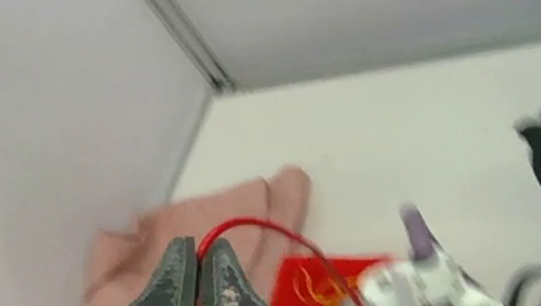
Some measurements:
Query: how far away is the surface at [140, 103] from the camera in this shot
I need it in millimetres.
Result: 1010 millimetres
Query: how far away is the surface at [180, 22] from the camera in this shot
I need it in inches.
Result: 42.3 inches
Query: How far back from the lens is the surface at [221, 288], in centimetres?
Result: 10.9 centimetres
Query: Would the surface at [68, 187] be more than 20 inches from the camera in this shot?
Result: yes
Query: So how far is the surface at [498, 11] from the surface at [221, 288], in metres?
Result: 0.893 metres
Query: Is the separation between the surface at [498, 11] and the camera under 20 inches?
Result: no
